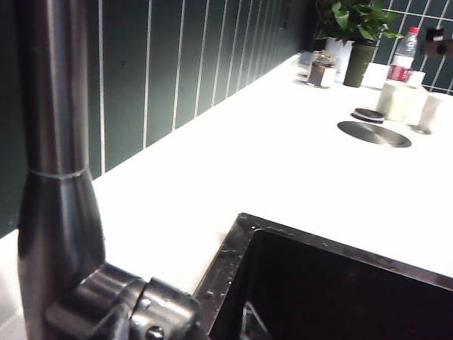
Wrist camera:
State the lateral offset of the faucet at (89,310) with respect to the gripper tips. Use inches. 2.0 to the left
Along the approach direction, how far must the gripper still advance to reach the faucet at (89,310) in inches? 1.8
